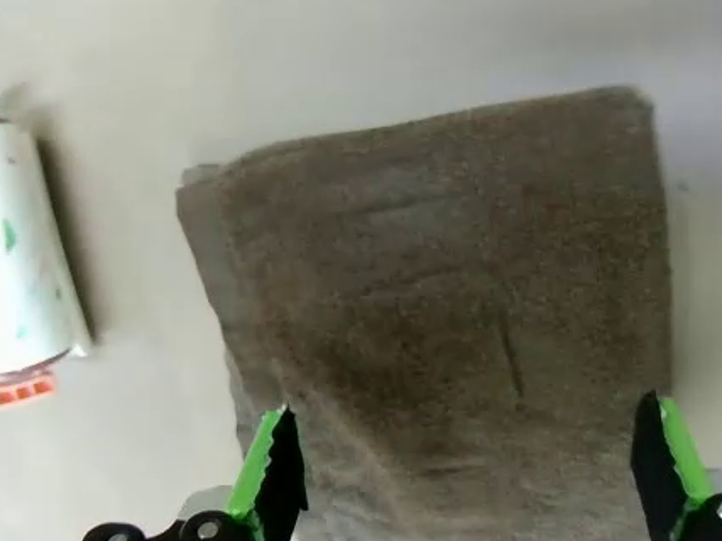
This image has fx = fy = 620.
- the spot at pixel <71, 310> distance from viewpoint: 25.7 centimetres
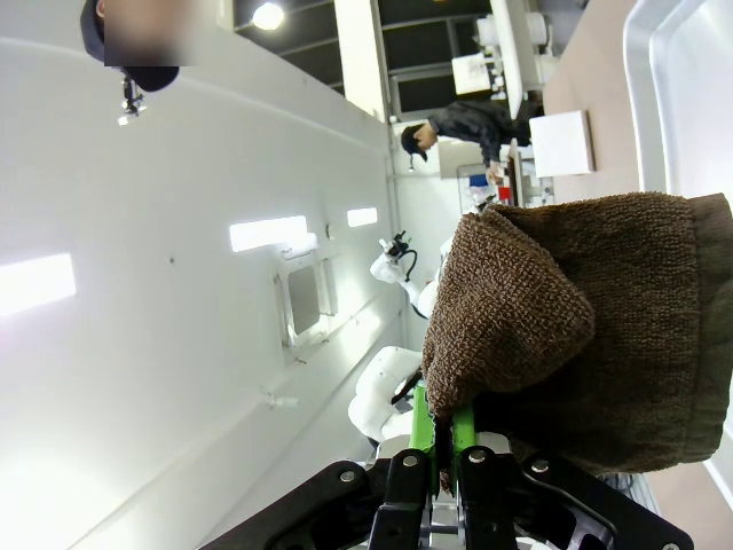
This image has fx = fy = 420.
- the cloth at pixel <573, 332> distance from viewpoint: 10.3 centimetres
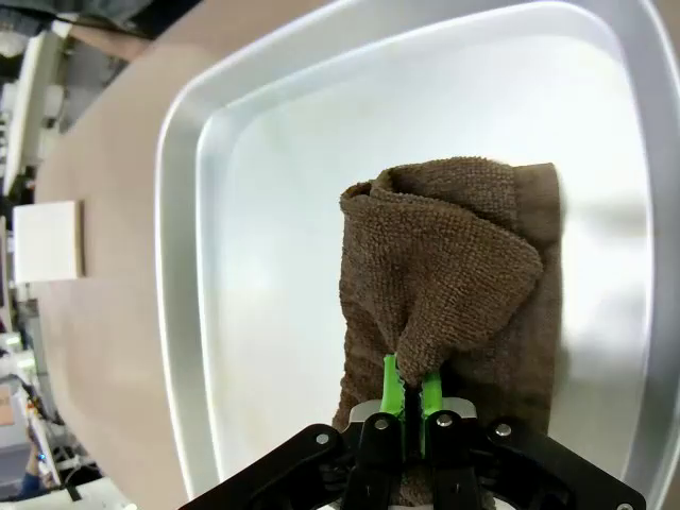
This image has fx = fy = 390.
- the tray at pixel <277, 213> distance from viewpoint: 21.4 centimetres
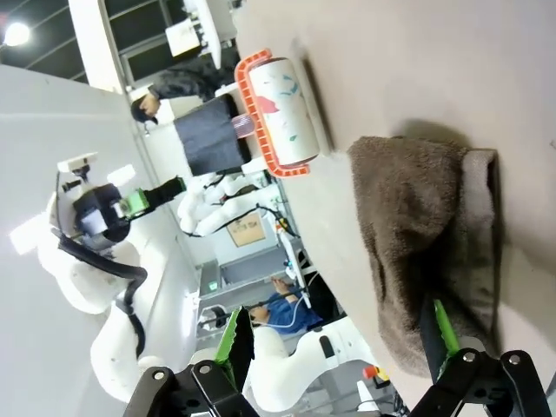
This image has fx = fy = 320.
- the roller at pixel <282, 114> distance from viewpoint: 28.6 centimetres
